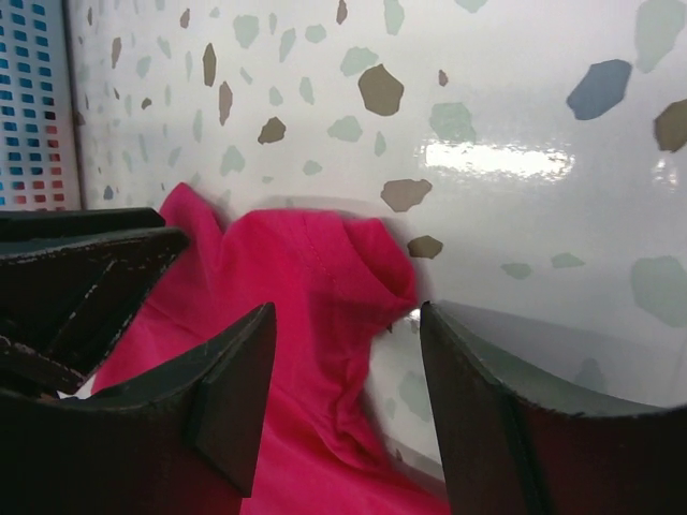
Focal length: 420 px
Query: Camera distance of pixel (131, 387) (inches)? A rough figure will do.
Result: Roughly 3 inches from the viewpoint.
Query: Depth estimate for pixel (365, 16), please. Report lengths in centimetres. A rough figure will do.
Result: 15 centimetres, roughly.
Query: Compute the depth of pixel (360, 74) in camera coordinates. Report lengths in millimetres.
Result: Pixel (360, 74) sits about 155 millimetres away.
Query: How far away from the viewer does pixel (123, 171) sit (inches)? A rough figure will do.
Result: The depth is 12 inches.
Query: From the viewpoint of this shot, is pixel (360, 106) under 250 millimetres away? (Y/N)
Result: Y.
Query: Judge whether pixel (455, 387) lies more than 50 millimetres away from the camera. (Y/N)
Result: Y.
